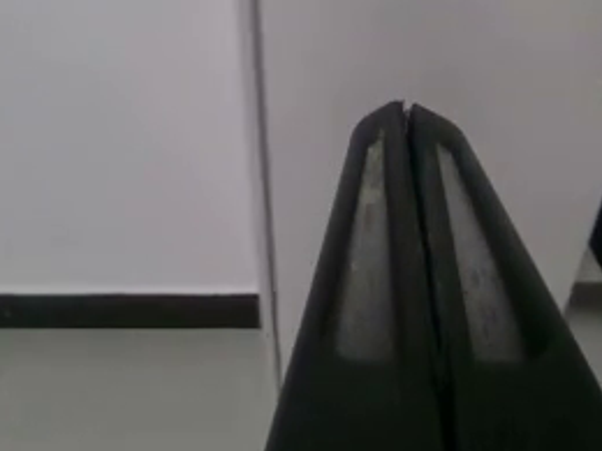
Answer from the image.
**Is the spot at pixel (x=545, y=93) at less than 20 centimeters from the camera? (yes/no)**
No

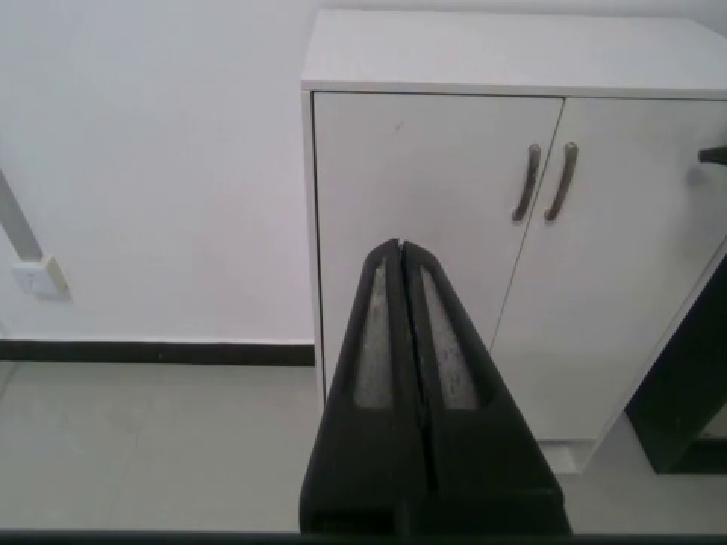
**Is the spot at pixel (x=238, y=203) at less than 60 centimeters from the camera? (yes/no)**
No

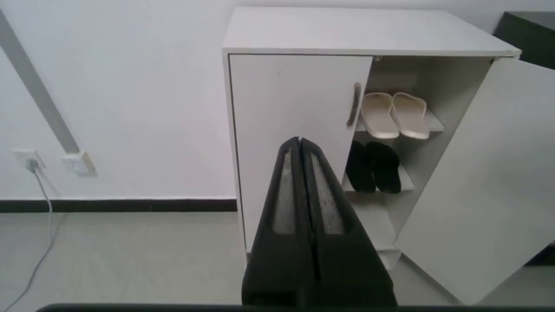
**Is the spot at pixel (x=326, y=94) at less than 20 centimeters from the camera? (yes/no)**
No

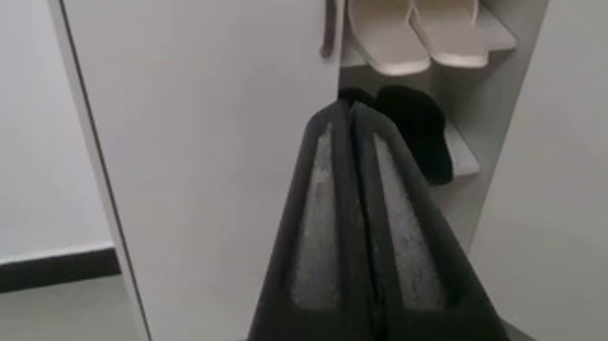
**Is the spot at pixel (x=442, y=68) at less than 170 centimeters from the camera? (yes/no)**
Yes

